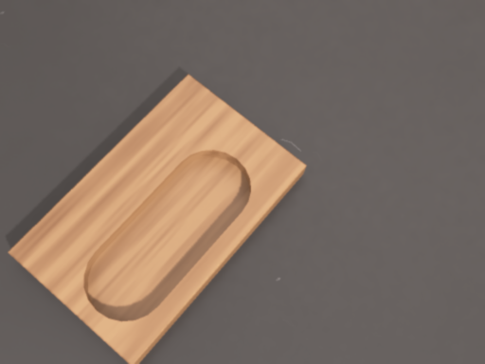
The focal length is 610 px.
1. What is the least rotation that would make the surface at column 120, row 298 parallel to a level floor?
0°.
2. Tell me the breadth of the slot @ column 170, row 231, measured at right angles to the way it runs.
4 cm.
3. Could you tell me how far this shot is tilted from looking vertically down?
21°.
